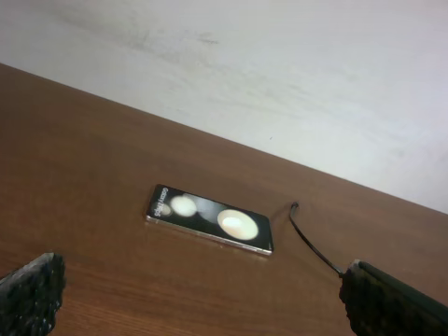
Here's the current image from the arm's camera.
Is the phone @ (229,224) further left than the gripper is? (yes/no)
No

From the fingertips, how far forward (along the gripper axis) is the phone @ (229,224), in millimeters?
About 251 mm

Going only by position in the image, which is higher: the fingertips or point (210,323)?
The fingertips

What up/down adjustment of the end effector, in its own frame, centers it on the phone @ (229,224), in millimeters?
165 mm down

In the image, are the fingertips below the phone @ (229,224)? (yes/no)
Yes

